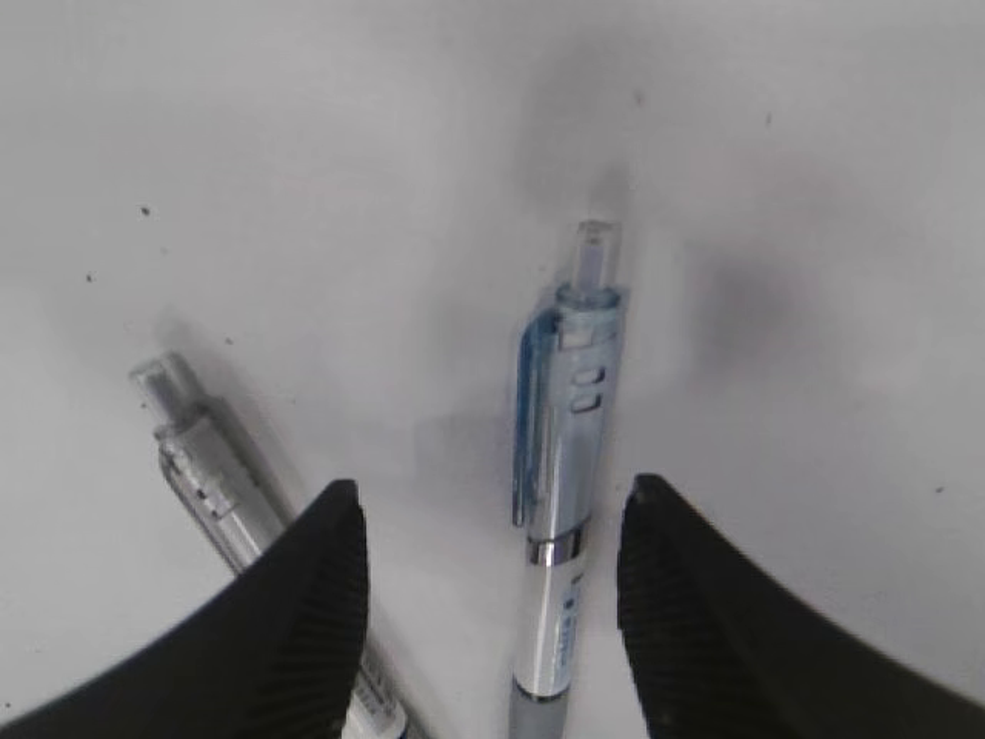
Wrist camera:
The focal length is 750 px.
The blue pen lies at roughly 13.6cm from the camera.
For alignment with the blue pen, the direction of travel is right.
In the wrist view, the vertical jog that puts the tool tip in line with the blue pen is 1.1cm down.
